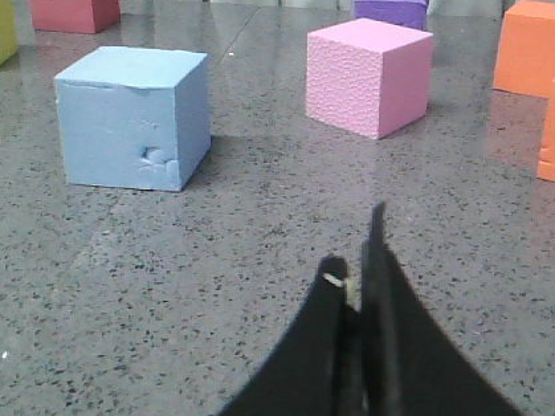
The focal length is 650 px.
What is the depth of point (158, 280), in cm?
27.5
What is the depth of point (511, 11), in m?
0.501
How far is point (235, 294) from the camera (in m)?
0.269
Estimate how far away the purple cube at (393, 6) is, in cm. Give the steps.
Physical size: about 6.0 cm
Opposite edges: (352, 3), (425, 10)
Size in pixels = sqrt((425 - 352)^2 + (10 - 3)^2) = 73 px
Distance = focal length * physical size / size in pixels = 650 * 6.0 / 73 = 53.4 cm
